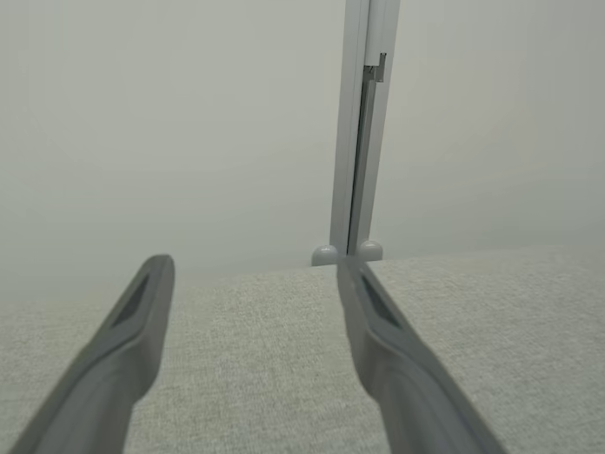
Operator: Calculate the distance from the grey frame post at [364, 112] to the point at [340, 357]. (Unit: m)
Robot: ~0.434 meters
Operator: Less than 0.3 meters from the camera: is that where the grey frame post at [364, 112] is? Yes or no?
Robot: no
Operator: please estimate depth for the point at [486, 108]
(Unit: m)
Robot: ~0.607 meters
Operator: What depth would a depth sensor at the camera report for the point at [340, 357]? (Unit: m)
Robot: ~0.210 meters
